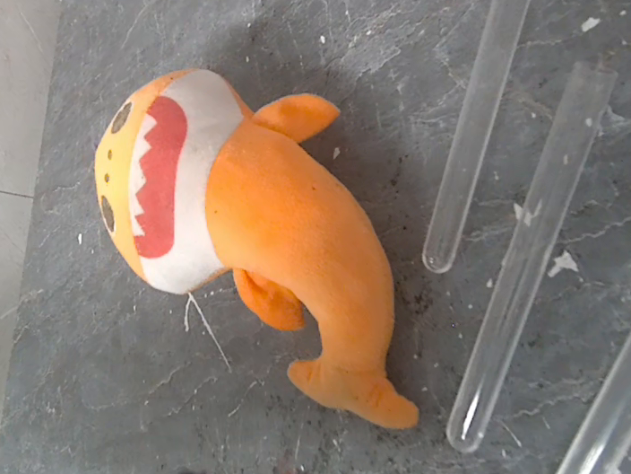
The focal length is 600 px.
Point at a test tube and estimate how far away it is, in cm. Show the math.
Location: (592, 82)
Endpoints: (458, 450), (595, 68)
Apparent size = √((595 - 458)² + (450 - 68)²) = 406 px
True size ≈ 15.3 cm
Depth = focal length · true size / apparent size = 600 · 15.3 / 406 = 22.6 cm
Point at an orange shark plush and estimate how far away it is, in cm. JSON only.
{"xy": [215, 194], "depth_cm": 29.6}
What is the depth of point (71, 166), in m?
0.638
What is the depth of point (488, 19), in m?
0.265
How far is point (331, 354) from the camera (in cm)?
28.1
